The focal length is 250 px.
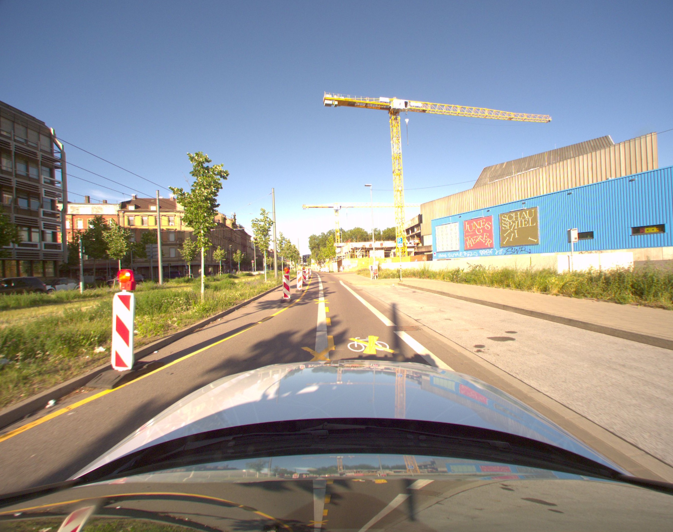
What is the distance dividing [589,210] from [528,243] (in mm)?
6130

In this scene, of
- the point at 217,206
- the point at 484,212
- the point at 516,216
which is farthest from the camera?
the point at 484,212

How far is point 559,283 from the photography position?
8.72 meters

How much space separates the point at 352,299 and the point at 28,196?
1751 inches

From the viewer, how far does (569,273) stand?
8.87 meters

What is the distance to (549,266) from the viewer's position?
11.4 meters

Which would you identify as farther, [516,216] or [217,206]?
[516,216]

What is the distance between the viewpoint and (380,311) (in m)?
8.44

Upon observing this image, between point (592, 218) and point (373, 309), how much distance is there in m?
30.0

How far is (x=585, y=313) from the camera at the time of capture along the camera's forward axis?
5.72 m

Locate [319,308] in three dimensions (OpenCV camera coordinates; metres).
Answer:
(-0.78, 1.57, 9.00)

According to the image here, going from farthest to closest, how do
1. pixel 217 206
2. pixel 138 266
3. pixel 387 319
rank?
pixel 138 266, pixel 217 206, pixel 387 319

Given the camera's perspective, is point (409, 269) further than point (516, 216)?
No

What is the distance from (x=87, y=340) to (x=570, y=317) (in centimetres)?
987

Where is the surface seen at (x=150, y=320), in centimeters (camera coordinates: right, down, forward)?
(-519, 151, 687)

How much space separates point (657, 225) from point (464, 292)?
25.6m

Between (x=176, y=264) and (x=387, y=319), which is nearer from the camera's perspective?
(x=387, y=319)

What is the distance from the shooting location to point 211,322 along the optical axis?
22.7 ft

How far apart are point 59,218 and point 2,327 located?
45.1m

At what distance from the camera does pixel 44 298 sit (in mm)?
12568

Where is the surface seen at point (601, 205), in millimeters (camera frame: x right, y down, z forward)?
(25572, -5686, 24692)

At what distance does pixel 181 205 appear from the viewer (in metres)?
10.3

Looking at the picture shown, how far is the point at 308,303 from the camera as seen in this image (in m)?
10.4
